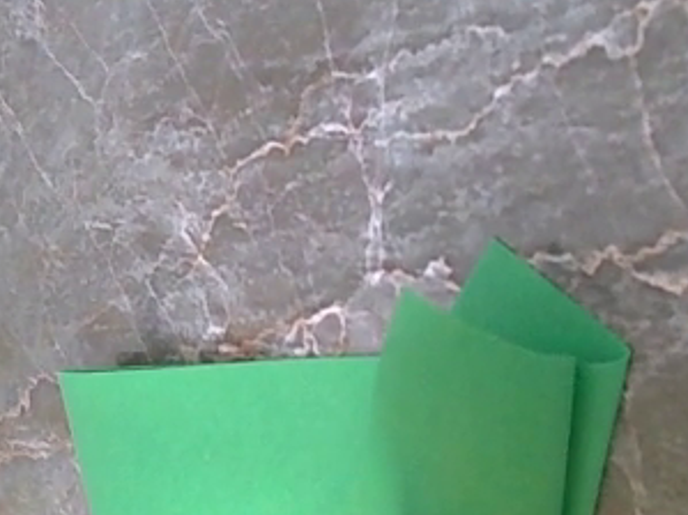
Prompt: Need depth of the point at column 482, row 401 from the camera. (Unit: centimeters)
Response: About 8.0cm.

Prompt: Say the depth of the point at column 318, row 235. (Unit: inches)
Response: About 3.7in.

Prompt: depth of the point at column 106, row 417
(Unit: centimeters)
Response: About 11.8cm.

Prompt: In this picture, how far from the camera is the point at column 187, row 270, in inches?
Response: About 4.3in.

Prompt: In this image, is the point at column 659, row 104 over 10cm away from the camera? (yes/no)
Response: No.

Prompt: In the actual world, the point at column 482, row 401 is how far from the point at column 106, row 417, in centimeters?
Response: About 5.8cm.

